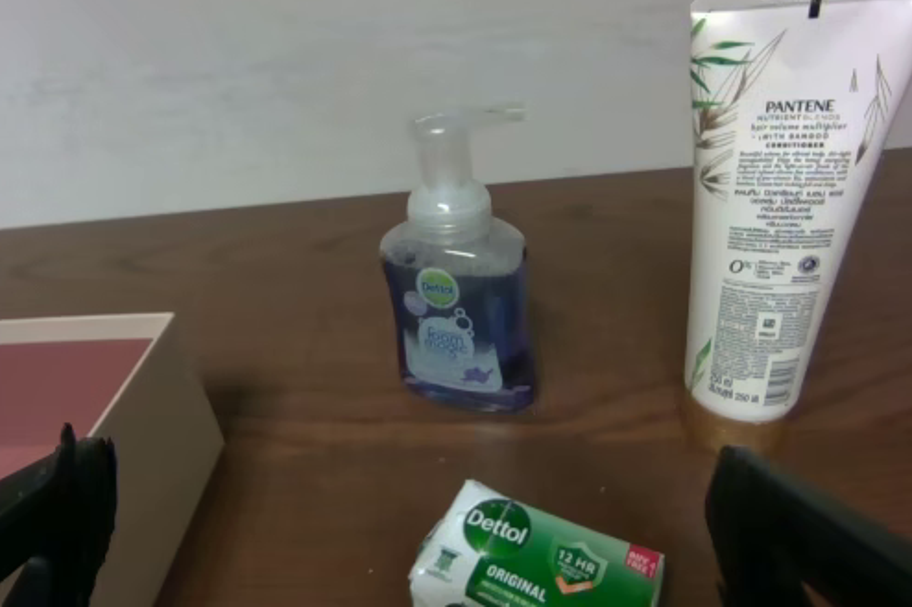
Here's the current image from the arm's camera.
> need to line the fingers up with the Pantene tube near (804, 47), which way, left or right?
right
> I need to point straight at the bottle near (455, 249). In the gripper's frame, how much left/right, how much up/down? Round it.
right: 2 cm, down: 4 cm
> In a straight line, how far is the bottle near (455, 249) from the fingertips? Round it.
20 cm
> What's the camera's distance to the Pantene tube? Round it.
21 cm
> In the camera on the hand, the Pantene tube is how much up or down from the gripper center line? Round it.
up: 6 cm
